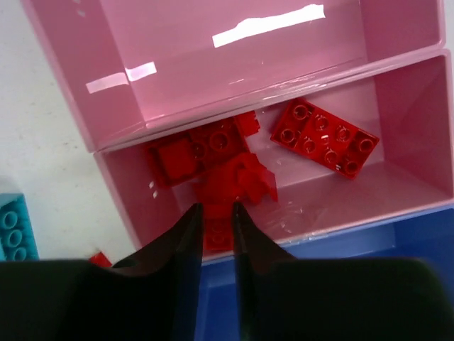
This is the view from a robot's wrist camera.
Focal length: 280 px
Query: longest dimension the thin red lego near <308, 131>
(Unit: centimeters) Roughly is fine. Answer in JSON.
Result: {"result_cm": 6}
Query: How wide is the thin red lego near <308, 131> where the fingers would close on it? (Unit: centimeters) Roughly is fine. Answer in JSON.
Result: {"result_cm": 3}
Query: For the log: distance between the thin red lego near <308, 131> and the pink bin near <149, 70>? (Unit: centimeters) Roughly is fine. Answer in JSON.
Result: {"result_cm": 11}
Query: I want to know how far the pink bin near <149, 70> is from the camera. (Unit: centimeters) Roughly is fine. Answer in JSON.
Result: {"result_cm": 19}
